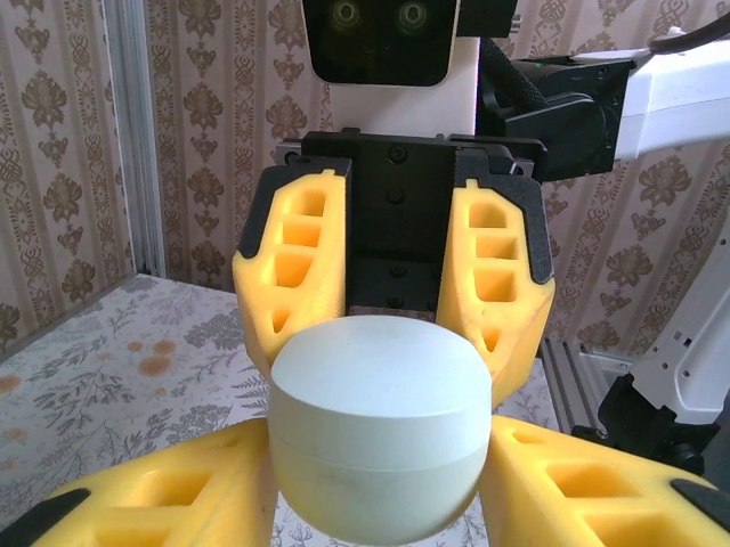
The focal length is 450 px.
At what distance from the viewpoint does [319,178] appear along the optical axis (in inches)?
5.18

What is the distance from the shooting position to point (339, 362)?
76 mm

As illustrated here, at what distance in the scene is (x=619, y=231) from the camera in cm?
66.2

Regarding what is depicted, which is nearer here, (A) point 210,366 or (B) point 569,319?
(A) point 210,366

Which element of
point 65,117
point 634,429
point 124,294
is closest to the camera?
point 634,429

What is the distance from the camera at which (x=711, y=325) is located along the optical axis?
14.03 inches

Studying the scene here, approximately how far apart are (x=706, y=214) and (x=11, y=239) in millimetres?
954

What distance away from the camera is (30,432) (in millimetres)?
465

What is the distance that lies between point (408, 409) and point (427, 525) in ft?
0.07

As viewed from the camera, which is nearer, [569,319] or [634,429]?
[634,429]

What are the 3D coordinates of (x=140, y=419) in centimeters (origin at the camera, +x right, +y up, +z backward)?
(-25.8, -16.5, -49.9)

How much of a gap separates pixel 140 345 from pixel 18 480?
21.9 cm

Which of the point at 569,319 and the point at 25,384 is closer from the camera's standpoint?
the point at 25,384

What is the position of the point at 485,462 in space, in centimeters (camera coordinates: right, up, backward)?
(2.0, -3.3, -7.7)

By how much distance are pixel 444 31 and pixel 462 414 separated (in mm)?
108

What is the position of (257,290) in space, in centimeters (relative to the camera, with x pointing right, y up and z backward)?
(-2.7, -0.4, -10.8)

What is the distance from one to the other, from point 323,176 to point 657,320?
756mm

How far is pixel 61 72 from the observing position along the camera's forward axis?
0.60 m

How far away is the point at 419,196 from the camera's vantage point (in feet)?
0.52

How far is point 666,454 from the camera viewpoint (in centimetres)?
39.5

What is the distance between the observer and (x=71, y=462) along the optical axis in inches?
17.38

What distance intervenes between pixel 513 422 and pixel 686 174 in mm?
694

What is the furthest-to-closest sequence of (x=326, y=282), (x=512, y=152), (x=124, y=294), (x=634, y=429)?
(x=124, y=294) → (x=634, y=429) → (x=512, y=152) → (x=326, y=282)
